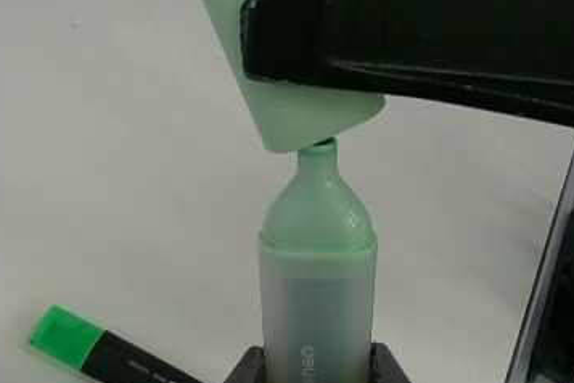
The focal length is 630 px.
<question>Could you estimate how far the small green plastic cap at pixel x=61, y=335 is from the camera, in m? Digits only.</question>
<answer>0.341</answer>
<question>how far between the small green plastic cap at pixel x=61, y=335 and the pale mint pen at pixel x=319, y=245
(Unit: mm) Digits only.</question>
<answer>265</answer>
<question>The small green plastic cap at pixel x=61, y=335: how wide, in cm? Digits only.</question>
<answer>3.2</answer>
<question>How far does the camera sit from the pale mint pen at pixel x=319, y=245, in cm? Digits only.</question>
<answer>11.9</answer>
